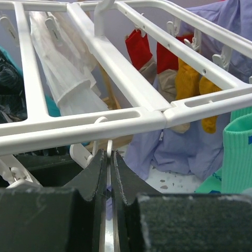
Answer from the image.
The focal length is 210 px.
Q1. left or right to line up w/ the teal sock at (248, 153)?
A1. right

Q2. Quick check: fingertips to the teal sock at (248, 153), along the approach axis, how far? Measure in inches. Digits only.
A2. 2.4

